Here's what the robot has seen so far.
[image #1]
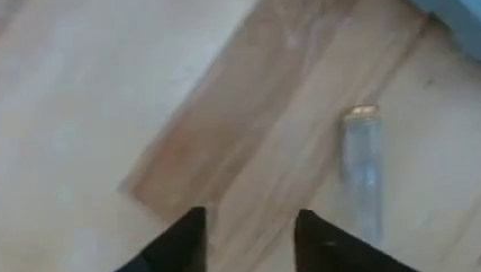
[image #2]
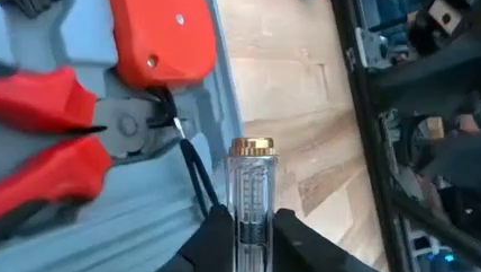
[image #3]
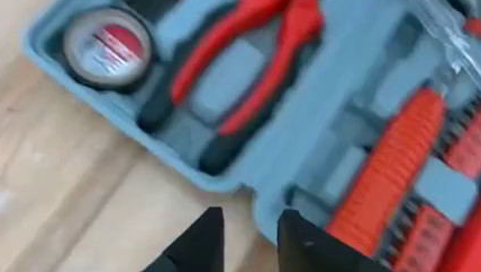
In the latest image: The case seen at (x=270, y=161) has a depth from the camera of 167 millimeters.
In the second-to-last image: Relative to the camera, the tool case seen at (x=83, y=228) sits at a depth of 113 millimeters.
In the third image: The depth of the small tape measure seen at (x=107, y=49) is 177 millimeters.
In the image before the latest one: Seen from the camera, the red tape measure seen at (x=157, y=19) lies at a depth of 155 millimeters.
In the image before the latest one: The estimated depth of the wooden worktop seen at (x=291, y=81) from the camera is 334 millimeters.
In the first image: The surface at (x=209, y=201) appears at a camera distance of 142 millimeters.
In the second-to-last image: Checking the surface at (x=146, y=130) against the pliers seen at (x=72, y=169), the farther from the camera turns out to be the surface at (x=146, y=130).
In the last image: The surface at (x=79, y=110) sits 184 millimeters from the camera.
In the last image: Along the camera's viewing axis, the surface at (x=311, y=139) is 173 millimeters out.
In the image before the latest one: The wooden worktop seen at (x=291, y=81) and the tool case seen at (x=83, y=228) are 253 millimeters apart.
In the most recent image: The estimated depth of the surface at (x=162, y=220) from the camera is 174 millimeters.
